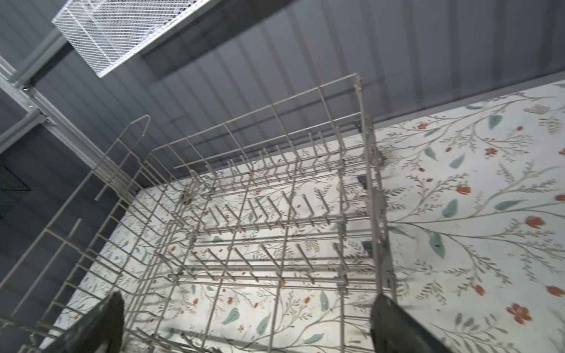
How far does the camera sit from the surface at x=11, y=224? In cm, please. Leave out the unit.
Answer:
58.3
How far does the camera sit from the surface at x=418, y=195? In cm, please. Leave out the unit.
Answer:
41.2
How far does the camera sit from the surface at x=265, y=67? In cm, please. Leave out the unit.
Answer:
51.8
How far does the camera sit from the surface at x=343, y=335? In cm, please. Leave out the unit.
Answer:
33.1
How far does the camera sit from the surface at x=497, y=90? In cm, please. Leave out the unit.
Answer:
48.3
